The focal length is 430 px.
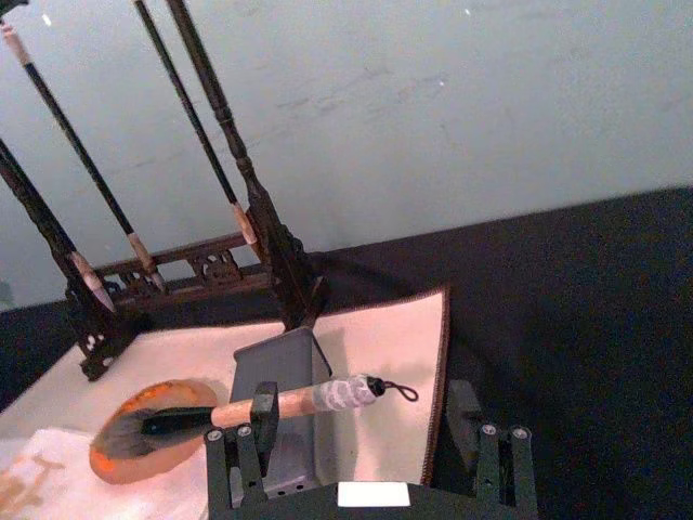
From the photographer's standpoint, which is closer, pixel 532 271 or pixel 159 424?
pixel 159 424

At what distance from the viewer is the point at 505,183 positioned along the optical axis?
0.447m

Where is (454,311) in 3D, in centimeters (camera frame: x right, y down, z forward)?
(9.0, 4.2, 34.7)

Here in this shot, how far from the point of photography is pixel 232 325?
0.461 metres

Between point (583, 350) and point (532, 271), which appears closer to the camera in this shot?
point (583, 350)

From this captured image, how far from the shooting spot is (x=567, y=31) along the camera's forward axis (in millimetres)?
365

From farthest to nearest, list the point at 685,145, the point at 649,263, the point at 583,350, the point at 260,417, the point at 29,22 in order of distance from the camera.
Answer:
the point at 29,22
the point at 685,145
the point at 649,263
the point at 583,350
the point at 260,417

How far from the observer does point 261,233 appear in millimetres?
367

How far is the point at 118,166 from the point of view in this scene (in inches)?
22.76

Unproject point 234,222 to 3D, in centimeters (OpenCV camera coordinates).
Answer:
(-14.7, -5.1, 57.3)

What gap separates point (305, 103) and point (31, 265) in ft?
2.034

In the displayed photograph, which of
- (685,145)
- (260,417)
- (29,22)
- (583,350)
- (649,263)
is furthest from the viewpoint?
(29,22)

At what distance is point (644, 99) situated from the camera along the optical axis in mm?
375

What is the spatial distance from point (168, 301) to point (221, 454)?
343 mm

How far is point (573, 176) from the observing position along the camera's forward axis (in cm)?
42.4

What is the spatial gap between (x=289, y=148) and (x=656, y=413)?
1.355 ft

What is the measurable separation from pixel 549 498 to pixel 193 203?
51.7 cm

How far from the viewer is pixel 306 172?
0.505 meters

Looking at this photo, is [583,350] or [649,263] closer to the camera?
[583,350]

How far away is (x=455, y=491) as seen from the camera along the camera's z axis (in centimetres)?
22.1

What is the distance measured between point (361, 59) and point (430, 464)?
1.203 feet

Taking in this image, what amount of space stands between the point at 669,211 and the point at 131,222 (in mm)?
650

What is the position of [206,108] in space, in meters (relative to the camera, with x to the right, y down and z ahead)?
(-0.161, -0.178, 0.498)
